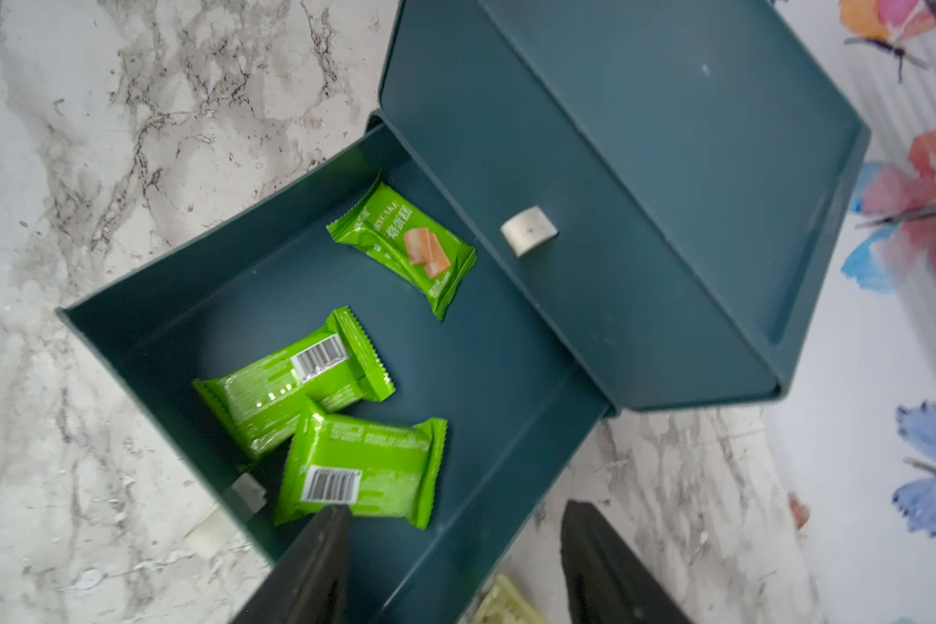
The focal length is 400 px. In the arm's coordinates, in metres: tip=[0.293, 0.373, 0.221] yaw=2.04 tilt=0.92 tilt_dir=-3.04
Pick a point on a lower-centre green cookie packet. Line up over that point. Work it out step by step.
Lower-centre green cookie packet: at (361, 464)
Where the gripper would land: (348, 501)
Gap right in the picture ≈ 0.003 m
Gap up in the picture ≈ 0.015 m
Picture right, in the arm's axes = (cos(yaw), sin(yaw)) = (cos(2.04), sin(2.04)) = (-0.452, 0.892)
Picture up, in the arm's axes = (-sin(yaw), cos(yaw)) = (-0.892, -0.452)
Move = gap right × picture right + gap up × picture up = 0.003 × (-0.452, 0.892) + 0.015 × (-0.892, -0.452) = (-0.015, -0.004) m
New position = tip + move = (0.293, 0.373) + (-0.015, -0.004) = (0.278, 0.369) m
Distance to move = √((-0.015)² + (-0.004)²) = 0.016 m
Lined up before the move (within 0.02 m)? 0.016 < 0.02, so yes
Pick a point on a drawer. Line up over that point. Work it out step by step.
Drawer: at (256, 296)
Where the gripper would land: (348, 501)
Gap right in the picture ≈ -0.056 m
Gap up in the picture ≈ 0.095 m
Picture right, in the arm's axes = (cos(yaw), sin(yaw)) = (cos(2.04), sin(2.04)) = (-0.452, 0.892)
Picture up, in the arm's axes = (-sin(yaw), cos(yaw)) = (-0.892, -0.452)
Move = gap right × picture right + gap up × picture up = -0.056 × (-0.452, 0.892) + 0.095 × (-0.892, -0.452) = (-0.059, -0.093) m
New position = tip + move = (0.293, 0.373) + (-0.059, -0.093) = (0.234, 0.280) m
Distance to move = √((-0.059)² + (-0.093)²) = 0.110 m
Lined up before the move (within 0.02 m)? 0.110 ≥ 0.02, so no
